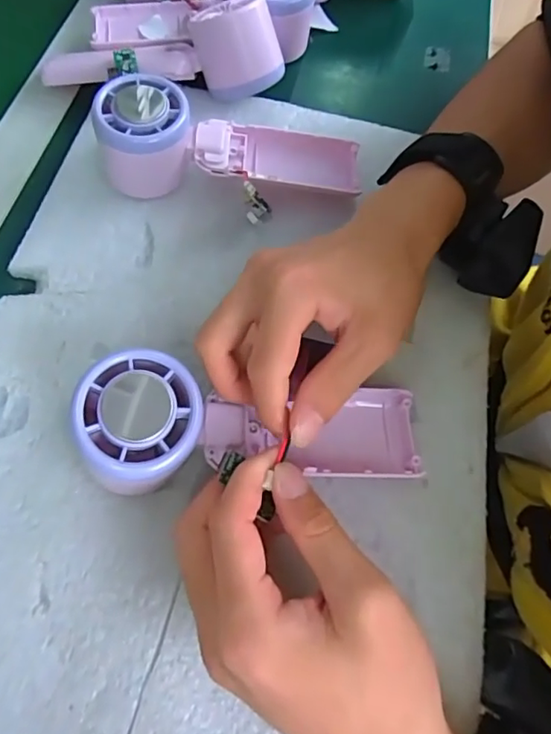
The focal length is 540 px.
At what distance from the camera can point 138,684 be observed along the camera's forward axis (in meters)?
0.251

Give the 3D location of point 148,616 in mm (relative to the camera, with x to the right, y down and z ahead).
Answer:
(-57, 107, 258)

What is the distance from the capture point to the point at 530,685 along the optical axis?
10.48 inches

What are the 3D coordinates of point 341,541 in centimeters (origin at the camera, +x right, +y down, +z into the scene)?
(2.4, 6.3, 22.1)

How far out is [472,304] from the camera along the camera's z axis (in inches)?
12.42

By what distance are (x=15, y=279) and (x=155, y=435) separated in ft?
0.505

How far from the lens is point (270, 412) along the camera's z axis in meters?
0.240

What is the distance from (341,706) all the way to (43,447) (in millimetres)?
172

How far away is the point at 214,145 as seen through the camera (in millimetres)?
310

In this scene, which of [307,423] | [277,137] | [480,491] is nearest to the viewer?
[307,423]

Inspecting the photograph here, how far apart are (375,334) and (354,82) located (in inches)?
10.46

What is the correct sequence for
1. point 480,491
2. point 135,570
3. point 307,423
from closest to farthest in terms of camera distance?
point 307,423 → point 135,570 → point 480,491

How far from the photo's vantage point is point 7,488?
27.0 centimetres

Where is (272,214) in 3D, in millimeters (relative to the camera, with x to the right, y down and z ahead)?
(-2, -97, 332)

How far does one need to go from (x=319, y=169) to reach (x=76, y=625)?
0.283 metres

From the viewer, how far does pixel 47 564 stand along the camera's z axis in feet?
0.855

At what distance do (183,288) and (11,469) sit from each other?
13.0 cm

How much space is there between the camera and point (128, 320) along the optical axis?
30.3 cm

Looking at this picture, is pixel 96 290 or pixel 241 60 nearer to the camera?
pixel 96 290

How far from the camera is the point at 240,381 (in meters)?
0.256

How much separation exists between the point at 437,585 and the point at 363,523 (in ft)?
0.134

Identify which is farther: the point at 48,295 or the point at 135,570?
the point at 48,295

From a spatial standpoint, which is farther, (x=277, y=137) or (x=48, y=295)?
(x=277, y=137)
